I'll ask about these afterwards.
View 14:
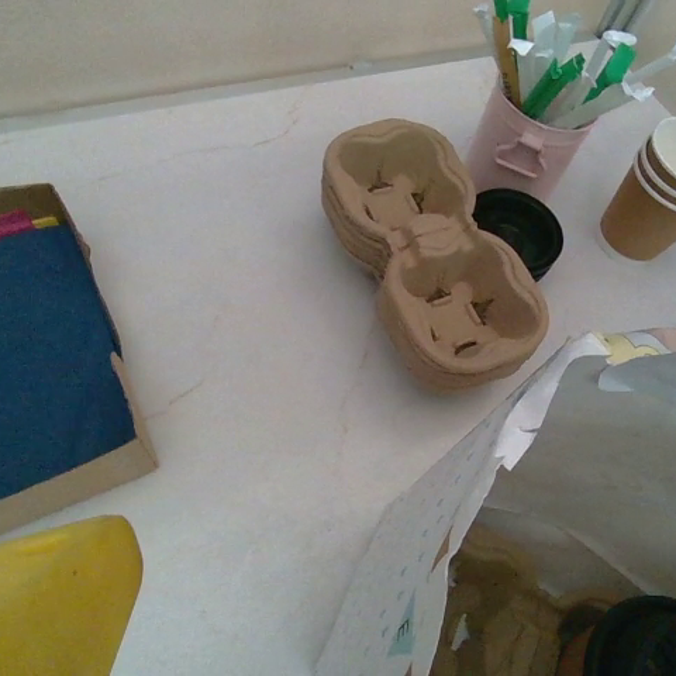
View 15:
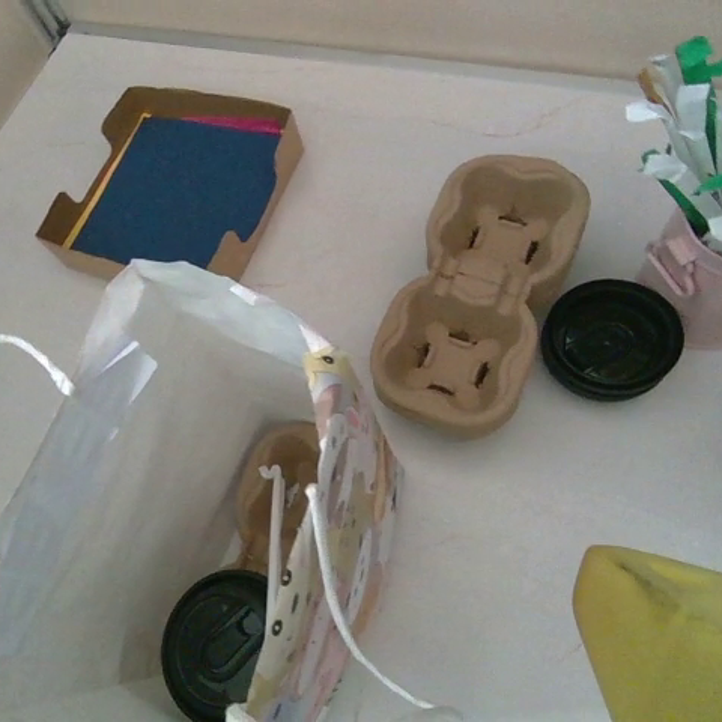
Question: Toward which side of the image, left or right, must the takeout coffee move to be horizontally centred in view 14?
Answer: Left.

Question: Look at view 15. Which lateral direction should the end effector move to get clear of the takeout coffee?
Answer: Right.

